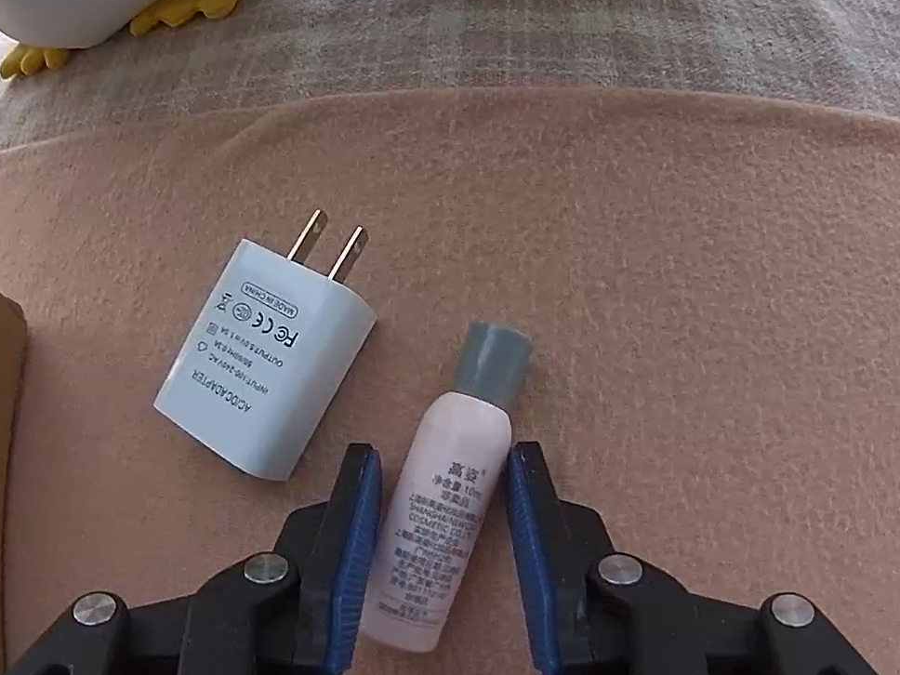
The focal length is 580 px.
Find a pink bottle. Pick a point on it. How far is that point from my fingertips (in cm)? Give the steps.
Where the fingertips would meet: pixel (446, 471), depth: about 12.9 cm
Pink bottle: pixel (444, 503), depth: about 11.1 cm
Ahead = object depth - fingertip depth = 11.1 - 12.9 = -1.8 cm
Right of the fingertips: about 0.0 cm
Down from the fingertips: about 0.2 cm
Distance = sqrt(ahead^2 + right^2 + down^2) = sqrt((-1.8)^2 + 0.0^2 + 0.2^2) = 1.8 cm
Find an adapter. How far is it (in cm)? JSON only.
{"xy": [268, 354], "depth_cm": 12.1}
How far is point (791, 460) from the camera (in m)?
0.116
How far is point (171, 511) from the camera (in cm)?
13.6
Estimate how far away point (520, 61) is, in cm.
16.6
